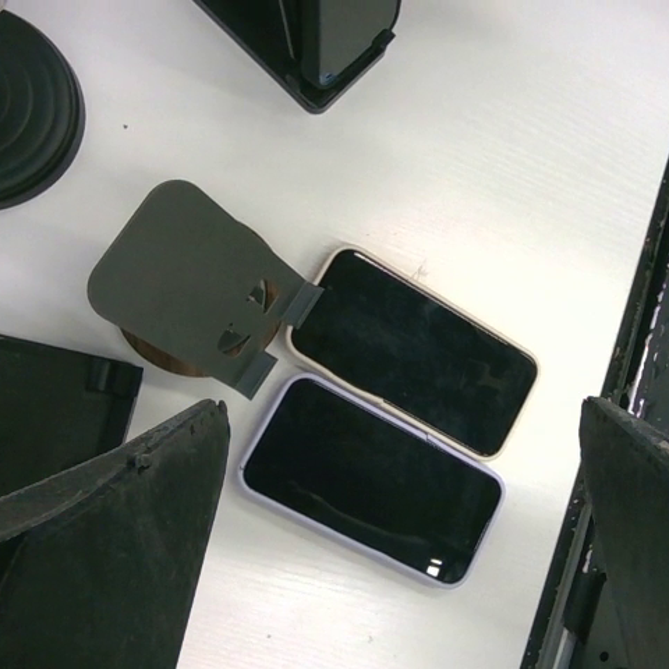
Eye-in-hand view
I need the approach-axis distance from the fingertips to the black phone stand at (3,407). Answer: approximately 0.051m
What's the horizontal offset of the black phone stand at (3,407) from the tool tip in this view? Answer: left by 0.161m
